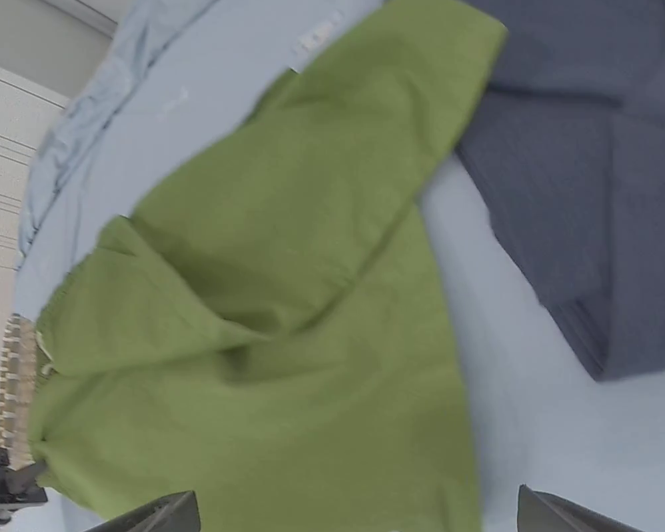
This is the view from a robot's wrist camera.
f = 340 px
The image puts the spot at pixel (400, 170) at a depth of 166 millimetres.
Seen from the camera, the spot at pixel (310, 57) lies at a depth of 267 millimetres.
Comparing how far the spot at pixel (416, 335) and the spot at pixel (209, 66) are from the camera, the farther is the spot at pixel (209, 66).
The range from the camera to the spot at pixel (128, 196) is 412 millimetres.
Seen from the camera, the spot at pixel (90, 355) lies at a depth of 231 millimetres.
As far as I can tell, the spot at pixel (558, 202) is 125 millimetres from the camera.
